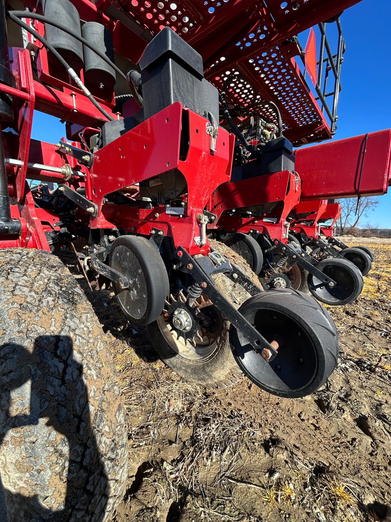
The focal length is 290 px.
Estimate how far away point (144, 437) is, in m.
1.036
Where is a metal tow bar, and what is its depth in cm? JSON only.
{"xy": [223, 302], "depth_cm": 94.7}
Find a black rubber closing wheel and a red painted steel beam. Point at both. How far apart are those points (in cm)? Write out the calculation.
Black rubber closing wheel: at (293, 340), depth ≈ 89.6 cm
Red painted steel beam: at (66, 106), depth ≈ 136.5 cm
Difference in the image plane ≈ 134.2 cm
Depth difference = 136.5 - 89.6 = 46.9 cm
Total distance = √(difference in the image plane² + depth difference²) = √(134.2² + 46.9²) = 142.2 cm
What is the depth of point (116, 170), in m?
1.160
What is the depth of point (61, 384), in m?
0.718
